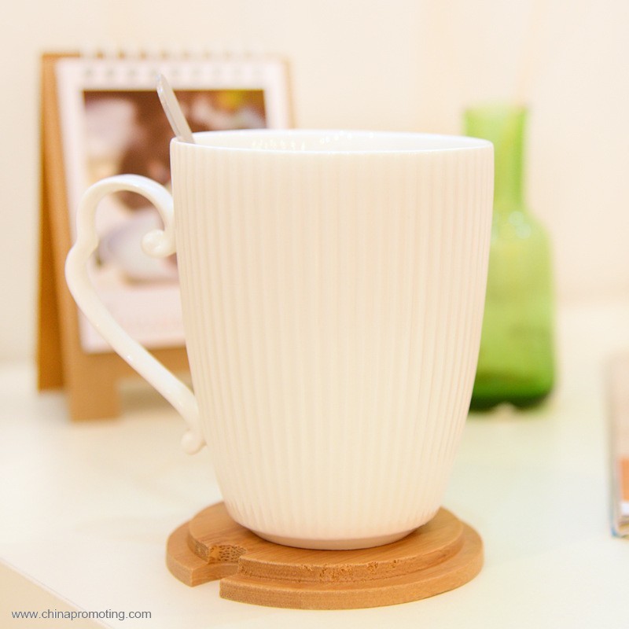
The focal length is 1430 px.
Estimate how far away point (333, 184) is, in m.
0.353
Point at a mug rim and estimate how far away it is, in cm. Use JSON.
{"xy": [332, 141], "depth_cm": 41.5}
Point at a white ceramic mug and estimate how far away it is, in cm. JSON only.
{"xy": [318, 319], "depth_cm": 36.1}
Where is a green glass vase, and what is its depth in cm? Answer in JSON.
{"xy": [514, 275], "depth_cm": 54.4}
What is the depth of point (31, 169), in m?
0.599
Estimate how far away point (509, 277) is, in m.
0.544
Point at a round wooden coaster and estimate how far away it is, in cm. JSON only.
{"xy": [322, 568], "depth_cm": 37.3}
